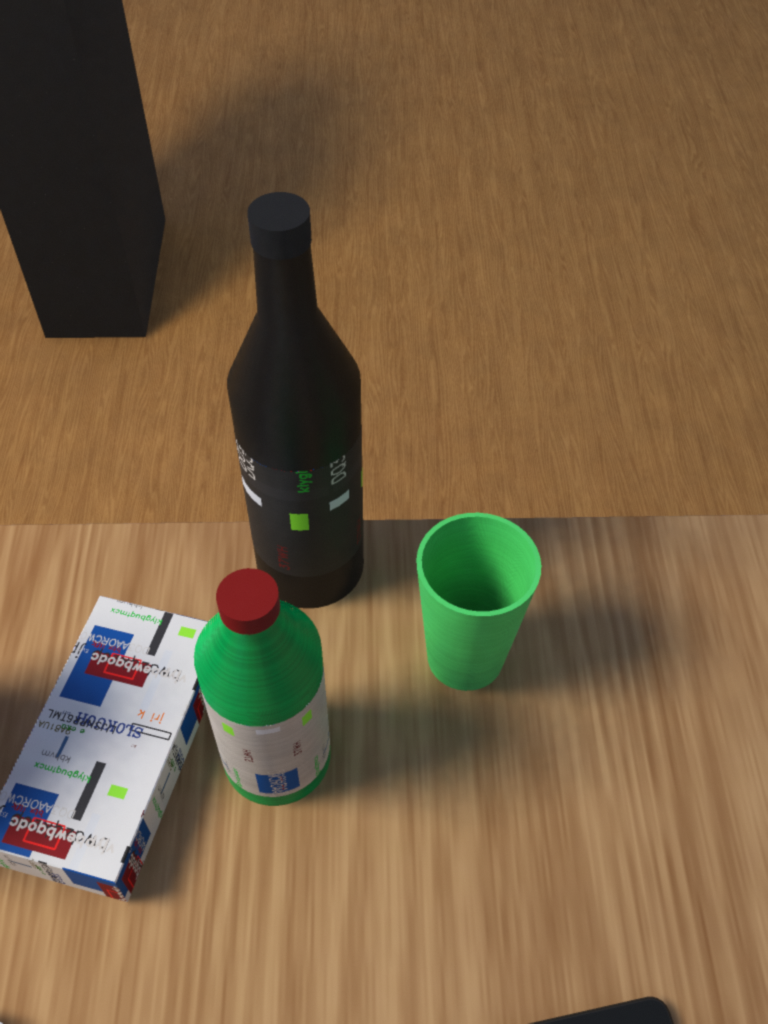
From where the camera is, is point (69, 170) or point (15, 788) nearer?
point (15, 788)

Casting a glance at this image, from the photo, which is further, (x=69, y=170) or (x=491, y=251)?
(x=491, y=251)

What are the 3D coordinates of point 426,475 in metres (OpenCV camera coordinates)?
(0.067, -0.058, 1.627)

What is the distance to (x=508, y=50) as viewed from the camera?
7.839 ft

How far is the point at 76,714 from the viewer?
0.62 m

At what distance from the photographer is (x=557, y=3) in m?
2.52

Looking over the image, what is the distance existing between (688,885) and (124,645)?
370 mm

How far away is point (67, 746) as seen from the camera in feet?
2.00

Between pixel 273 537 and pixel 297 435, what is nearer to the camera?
pixel 297 435

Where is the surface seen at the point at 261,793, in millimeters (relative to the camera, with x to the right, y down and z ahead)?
(-73, 167, 610)

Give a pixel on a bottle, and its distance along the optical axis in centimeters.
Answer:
[264, 690], 51.6 centimeters

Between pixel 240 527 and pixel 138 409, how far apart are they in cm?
102.1

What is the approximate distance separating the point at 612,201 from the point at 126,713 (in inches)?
67.88

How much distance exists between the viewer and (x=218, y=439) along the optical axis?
1.67 meters

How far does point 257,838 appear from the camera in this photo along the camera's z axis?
2.010 feet

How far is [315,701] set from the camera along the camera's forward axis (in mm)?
551

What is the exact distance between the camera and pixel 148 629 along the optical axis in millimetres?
657

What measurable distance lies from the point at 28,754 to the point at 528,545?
320mm
